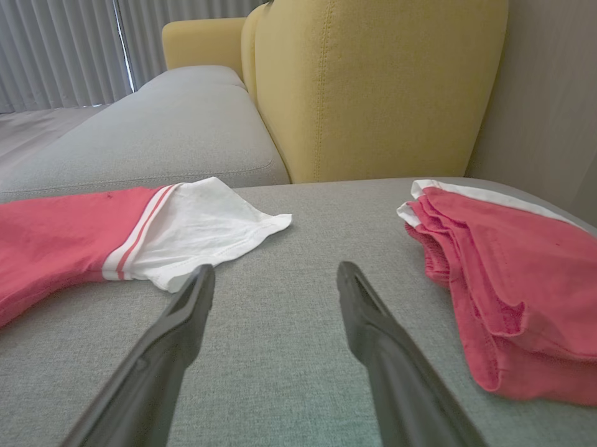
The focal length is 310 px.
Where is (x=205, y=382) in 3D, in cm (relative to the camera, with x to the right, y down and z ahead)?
(-4.9, 8.4, 15.2)

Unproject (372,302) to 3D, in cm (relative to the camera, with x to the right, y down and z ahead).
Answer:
(2.1, 2.3, 9.0)

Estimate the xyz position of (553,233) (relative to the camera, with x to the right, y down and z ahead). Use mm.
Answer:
(183, 8, 231)

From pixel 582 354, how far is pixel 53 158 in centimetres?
75.8

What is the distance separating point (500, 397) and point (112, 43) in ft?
12.894

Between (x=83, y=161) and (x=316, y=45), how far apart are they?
45.6cm

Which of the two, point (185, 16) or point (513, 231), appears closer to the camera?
point (513, 231)

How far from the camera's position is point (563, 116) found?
43.2 centimetres

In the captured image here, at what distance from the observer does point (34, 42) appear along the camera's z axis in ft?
9.218

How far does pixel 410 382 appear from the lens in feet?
0.214

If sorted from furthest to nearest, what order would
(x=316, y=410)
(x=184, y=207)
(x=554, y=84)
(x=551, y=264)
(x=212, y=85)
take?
(x=212, y=85), (x=554, y=84), (x=184, y=207), (x=551, y=264), (x=316, y=410)

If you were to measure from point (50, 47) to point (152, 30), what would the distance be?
1014mm

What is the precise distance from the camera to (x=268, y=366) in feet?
0.533

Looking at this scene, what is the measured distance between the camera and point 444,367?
0.171m

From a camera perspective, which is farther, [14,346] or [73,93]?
[73,93]

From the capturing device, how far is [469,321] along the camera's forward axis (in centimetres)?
17.8

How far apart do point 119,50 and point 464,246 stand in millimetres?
3854

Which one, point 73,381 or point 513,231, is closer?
point 73,381

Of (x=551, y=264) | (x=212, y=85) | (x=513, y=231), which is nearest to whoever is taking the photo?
(x=551, y=264)

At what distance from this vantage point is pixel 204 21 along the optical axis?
240.8 centimetres

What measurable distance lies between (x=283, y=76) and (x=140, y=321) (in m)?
0.626

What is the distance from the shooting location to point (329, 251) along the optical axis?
257 millimetres

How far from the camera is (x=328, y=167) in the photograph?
1.764 feet
